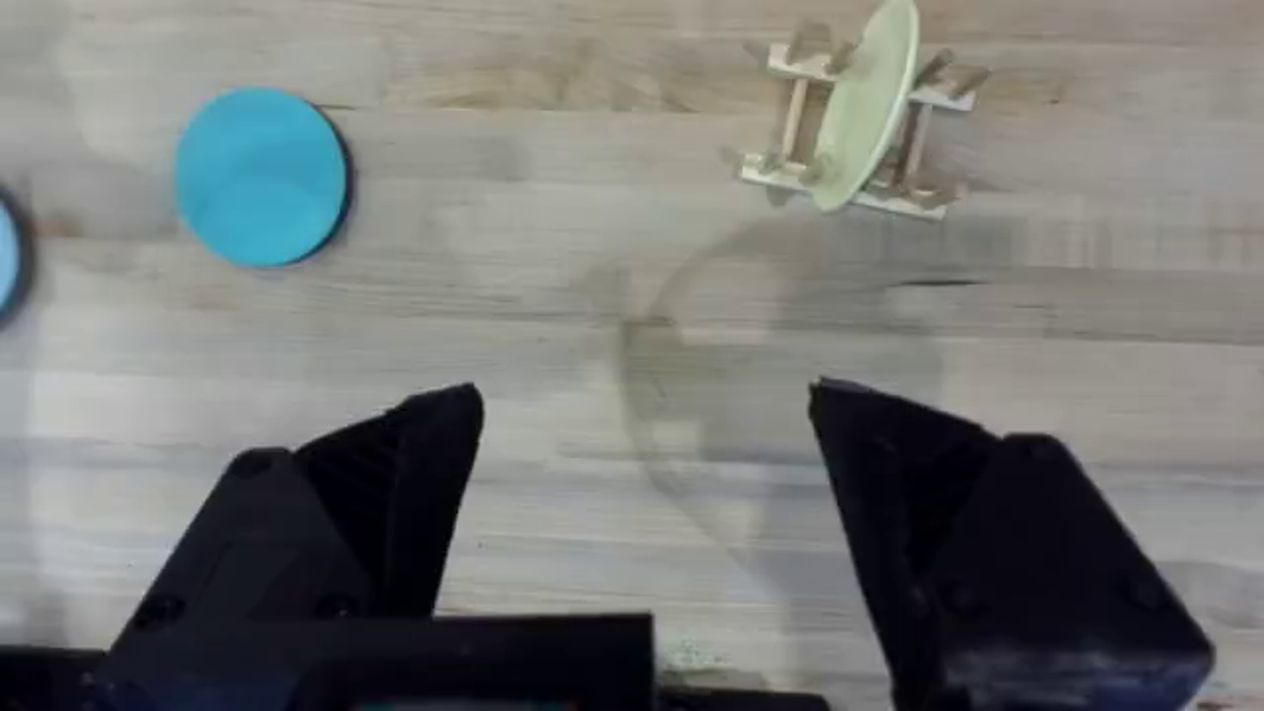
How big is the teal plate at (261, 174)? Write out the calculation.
Actual size ≈ 11.6 cm
Opposite edges: (263, 87), (263, 267)
Size in pixels = 267 - 87 = 180 px
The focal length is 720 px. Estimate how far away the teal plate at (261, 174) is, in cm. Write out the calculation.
Depth = focal length × actual size / size in pixels = 720 × 11.6 / 180 = 46.4 cm
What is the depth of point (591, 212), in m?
0.468
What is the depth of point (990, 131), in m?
0.452
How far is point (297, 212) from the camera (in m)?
0.473
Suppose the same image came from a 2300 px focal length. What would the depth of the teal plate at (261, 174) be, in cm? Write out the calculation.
Depth = focal length × actual size / size in pixels = 2300 × 11.6 / 180 = 148.2 cm
